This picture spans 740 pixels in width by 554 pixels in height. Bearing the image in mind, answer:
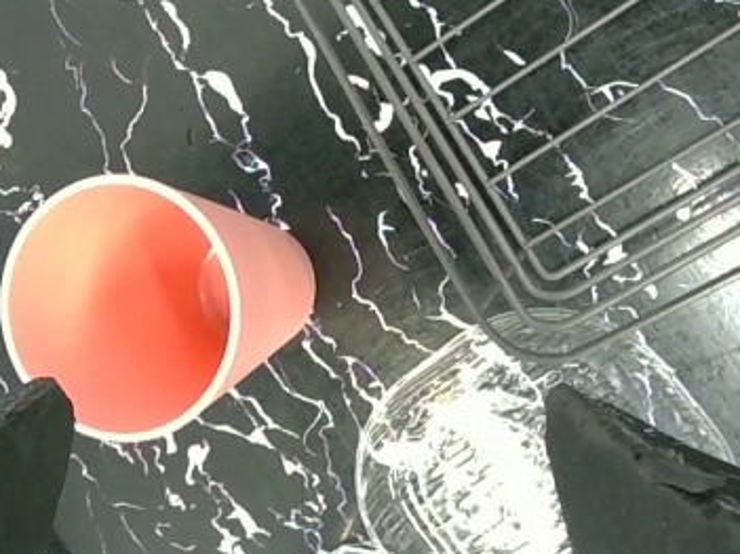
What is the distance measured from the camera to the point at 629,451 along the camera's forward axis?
113mm

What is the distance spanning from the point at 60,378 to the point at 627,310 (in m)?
0.23

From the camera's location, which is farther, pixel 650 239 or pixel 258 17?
pixel 258 17

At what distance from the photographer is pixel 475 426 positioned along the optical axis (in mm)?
365

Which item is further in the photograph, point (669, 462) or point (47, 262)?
point (47, 262)

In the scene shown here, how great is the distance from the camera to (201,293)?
38.8cm

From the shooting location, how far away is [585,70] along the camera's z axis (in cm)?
34.7

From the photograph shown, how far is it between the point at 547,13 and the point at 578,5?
0.042 ft

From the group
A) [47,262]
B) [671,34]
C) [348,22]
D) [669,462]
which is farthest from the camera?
[348,22]

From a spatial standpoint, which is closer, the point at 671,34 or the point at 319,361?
the point at 671,34

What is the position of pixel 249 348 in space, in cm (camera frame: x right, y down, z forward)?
(-4.1, 2.4, 27.4)

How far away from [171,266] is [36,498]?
24.5cm

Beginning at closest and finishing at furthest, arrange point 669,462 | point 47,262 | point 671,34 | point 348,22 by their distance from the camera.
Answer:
point 669,462, point 47,262, point 671,34, point 348,22

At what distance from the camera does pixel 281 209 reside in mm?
381

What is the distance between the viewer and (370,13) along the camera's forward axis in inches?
14.49

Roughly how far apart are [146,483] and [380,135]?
0.677 feet

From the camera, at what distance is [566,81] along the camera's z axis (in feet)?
1.15

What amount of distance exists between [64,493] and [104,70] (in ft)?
0.71

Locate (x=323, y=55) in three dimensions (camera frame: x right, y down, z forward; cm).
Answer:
(-2.1, -10.0, 37.3)

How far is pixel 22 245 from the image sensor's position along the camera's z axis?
0.27 metres

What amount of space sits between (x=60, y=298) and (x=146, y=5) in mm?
169

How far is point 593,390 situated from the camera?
1.157 ft

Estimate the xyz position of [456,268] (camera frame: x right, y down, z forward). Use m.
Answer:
(0.037, -0.004, 0.364)
